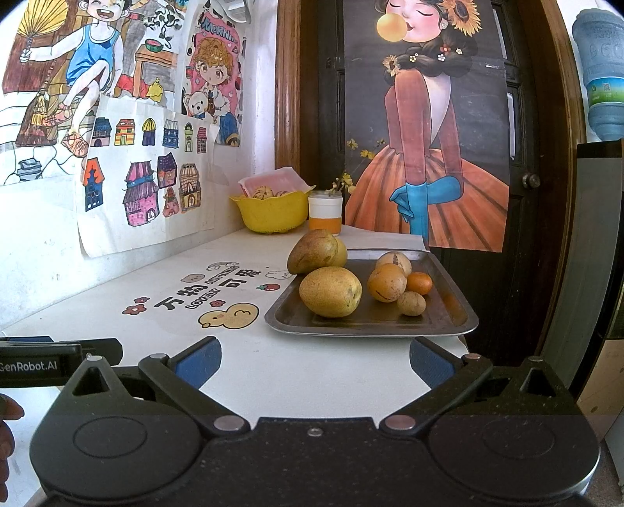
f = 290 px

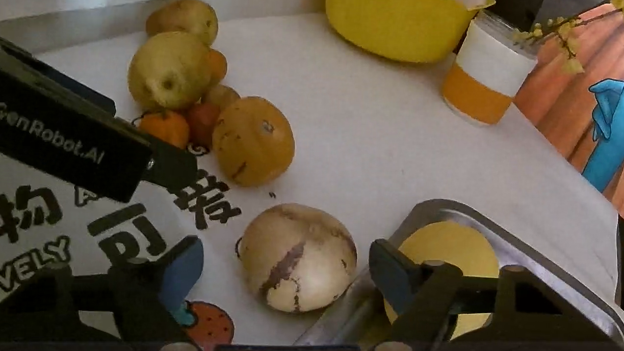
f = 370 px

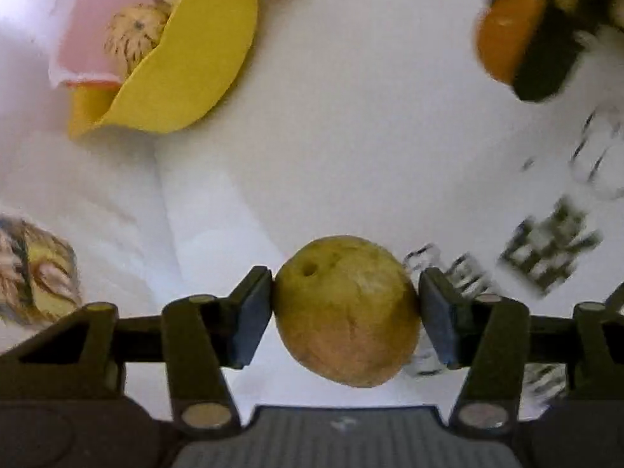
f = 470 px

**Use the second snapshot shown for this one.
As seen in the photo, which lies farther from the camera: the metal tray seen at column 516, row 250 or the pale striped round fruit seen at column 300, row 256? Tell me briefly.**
The metal tray is further.

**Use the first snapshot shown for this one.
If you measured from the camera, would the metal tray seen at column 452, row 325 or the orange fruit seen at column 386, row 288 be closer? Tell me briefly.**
Looks like the metal tray.

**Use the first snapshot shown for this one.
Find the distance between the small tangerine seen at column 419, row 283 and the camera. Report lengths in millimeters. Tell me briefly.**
About 328mm.

